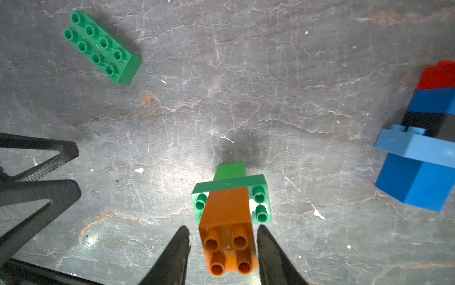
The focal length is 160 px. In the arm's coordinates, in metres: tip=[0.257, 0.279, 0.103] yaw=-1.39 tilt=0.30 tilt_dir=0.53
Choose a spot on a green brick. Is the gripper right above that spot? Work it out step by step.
Green brick: at (90, 39)
Where the gripper would land: (223, 232)
Offset right in the picture ≈ -0.137 m
Offset up in the picture ≈ 0.130 m
Picture right, in the arm's axes = (cos(yaw), sin(yaw)) = (cos(-1.39), sin(-1.39)) = (0.180, -0.984)
Picture up, in the arm's axes = (-sin(yaw), cos(yaw)) = (0.984, 0.180)
Move = offset right * picture right + offset up * picture up = -0.137 * (0.180, -0.984) + 0.130 * (0.984, 0.180) = (0.103, 0.158) m
Goal = tip + move = (0.257, 0.279) + (0.103, 0.158) = (0.360, 0.437) m
Length of the move = sqrt(0.103^2 + 0.158^2) = 0.189 m
Lined up (within 0.02 m)? 0.189 >= 0.02, so no
